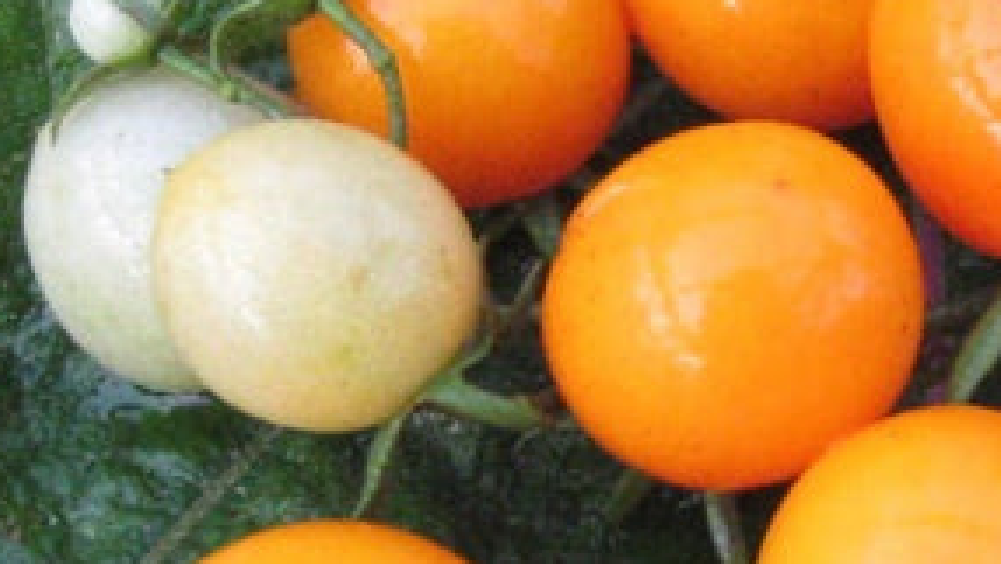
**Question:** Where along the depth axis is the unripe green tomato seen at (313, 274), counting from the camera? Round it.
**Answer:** Close to 26 centimeters.

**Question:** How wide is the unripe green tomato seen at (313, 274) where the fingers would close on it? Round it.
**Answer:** Probably around 2 centimeters.

